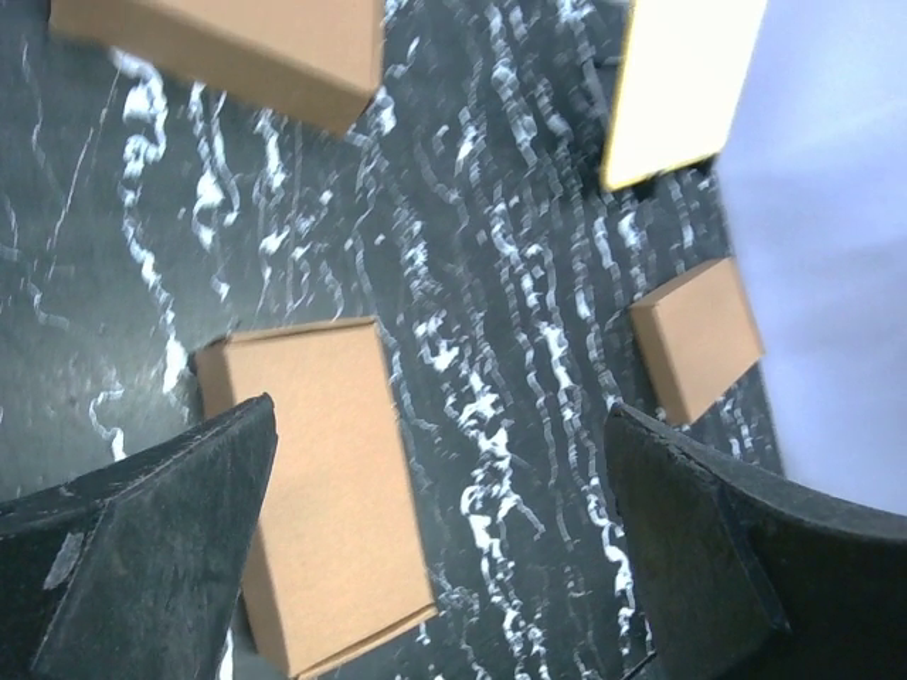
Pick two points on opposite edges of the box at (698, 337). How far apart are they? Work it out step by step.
True size: about 13.8 cm
Edge pixels: (677, 278), (719, 395)
Size in the image = sqrt((719 - 677)^2 + (395 - 278)^2) = 124 px
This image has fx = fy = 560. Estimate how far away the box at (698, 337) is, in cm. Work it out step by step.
Distance = focal length * true size / size in the image = 560 * 13.8 / 124 = 62.3 cm
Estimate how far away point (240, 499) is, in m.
0.124
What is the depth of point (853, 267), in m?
0.696
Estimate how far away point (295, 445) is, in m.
0.297
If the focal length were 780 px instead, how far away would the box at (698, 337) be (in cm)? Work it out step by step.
Distance = focal length * true size / size in the image = 780 * 13.8 / 124 = 86.8 cm
